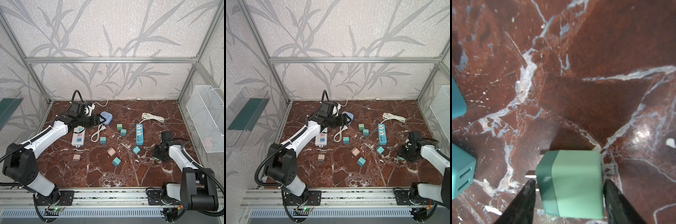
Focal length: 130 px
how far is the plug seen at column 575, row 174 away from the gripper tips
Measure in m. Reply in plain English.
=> The plug seen at column 575, row 174 sits 0.019 m from the gripper's fingertips.
